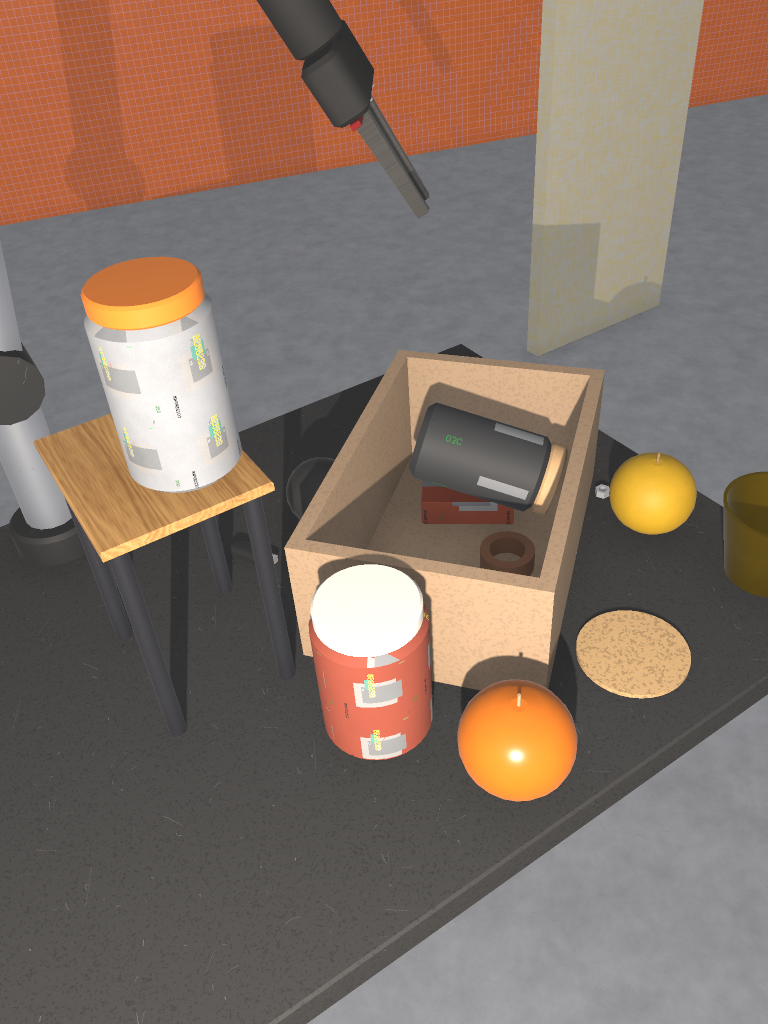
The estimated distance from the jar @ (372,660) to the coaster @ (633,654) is 24.4 cm.
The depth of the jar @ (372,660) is 57.9 cm.
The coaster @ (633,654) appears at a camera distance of 70.7 cm.
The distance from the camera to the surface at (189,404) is 53.9 cm.
